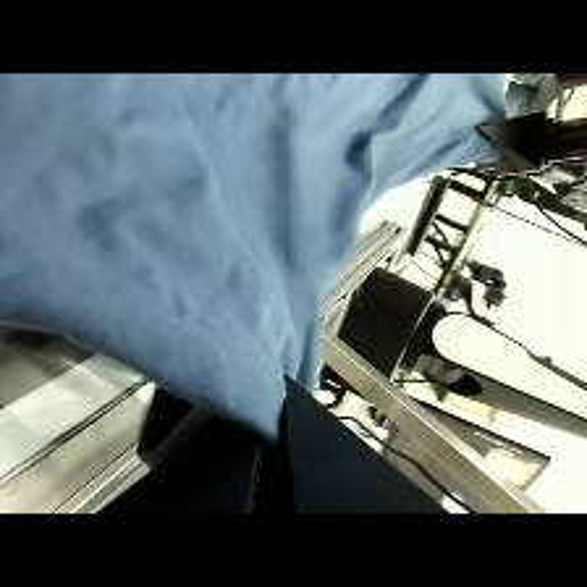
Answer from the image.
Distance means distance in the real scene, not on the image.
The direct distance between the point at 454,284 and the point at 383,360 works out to 212.5cm.
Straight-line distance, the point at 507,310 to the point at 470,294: 20.4cm.
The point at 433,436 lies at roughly 45.6cm from the camera.
